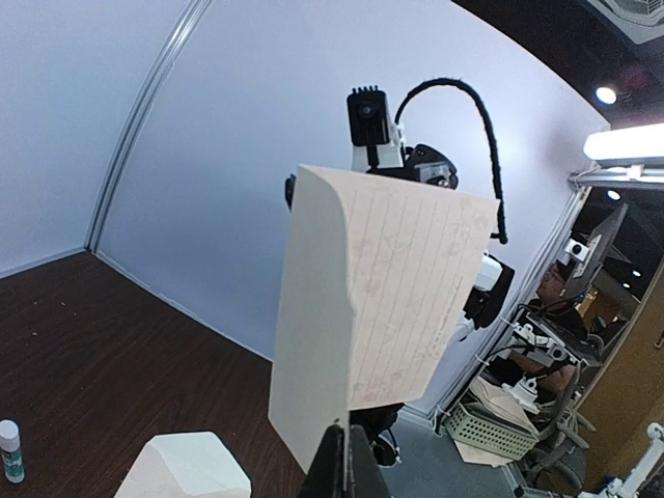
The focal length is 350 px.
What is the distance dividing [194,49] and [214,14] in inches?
4.00

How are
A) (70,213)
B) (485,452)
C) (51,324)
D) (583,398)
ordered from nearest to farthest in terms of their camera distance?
(51,324) < (70,213) < (485,452) < (583,398)

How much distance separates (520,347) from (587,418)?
7.394 feet

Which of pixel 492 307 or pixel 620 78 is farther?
pixel 620 78

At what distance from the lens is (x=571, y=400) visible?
5.738ft

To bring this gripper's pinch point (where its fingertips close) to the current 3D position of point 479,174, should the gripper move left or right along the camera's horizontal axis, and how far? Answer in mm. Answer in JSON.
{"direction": "right", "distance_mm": 307}

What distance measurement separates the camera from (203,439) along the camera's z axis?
1.451 ft

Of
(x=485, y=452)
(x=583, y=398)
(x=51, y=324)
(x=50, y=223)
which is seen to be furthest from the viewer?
(x=583, y=398)

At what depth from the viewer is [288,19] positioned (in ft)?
2.17

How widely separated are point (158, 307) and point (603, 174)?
1.01m

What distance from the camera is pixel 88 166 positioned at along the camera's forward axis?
0.63 meters

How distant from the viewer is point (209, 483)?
1.247 ft

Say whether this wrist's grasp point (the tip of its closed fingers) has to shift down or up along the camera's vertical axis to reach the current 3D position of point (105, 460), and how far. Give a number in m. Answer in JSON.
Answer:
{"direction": "down", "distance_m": 0.199}

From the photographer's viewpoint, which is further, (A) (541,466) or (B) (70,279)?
(A) (541,466)

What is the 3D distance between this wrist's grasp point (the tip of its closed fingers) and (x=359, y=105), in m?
0.27

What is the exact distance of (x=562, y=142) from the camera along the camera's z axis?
2.279ft

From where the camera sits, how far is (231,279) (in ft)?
2.56

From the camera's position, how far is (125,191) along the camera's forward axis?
2.451 feet

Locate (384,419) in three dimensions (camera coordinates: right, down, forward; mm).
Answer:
(73, 270, 546)

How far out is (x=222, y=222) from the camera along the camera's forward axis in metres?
0.76

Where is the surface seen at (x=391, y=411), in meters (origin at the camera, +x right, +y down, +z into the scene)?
(0.084, 0.254, 0.544)

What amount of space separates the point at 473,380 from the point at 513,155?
548 millimetres

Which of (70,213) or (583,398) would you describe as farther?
(583,398)

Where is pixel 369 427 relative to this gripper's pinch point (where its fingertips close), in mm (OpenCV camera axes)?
(49, 241, 470)

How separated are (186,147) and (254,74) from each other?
0.752 feet

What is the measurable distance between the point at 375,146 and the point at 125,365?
0.52m

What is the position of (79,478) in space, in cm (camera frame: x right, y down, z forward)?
(-30.7, 25.7, 27.4)
